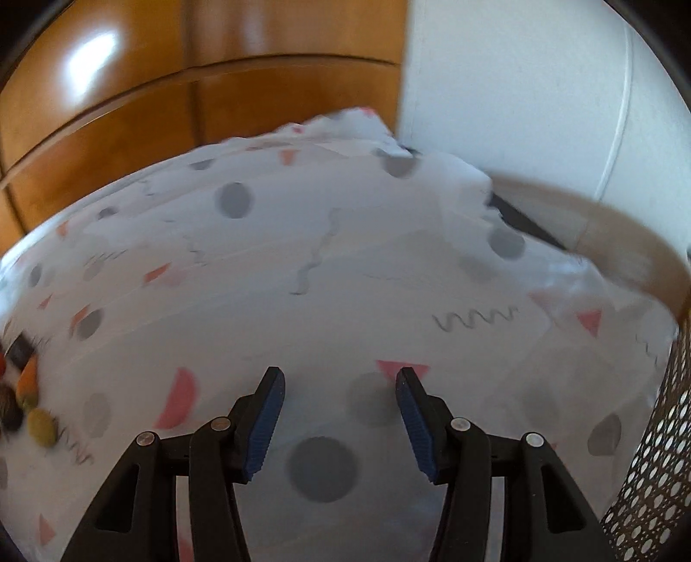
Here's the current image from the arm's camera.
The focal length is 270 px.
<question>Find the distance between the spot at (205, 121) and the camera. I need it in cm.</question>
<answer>about 30.0cm</answer>
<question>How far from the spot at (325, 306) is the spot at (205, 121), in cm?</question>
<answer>about 37.0cm</answer>
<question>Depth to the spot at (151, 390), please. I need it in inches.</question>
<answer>about 4.5in</answer>
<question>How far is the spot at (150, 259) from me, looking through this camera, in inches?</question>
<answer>about 7.4in</answer>
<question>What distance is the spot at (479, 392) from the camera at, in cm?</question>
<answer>about 12.1cm</answer>
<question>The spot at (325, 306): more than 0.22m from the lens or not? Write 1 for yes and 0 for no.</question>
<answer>0</answer>
